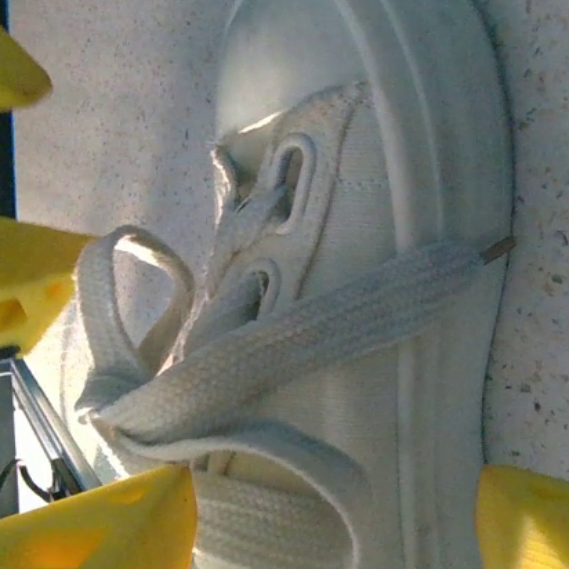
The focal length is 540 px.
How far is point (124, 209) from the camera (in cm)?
35.5
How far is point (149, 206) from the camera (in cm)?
32.4
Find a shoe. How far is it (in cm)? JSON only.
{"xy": [316, 397], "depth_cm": 12.3}
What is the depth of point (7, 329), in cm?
15.5
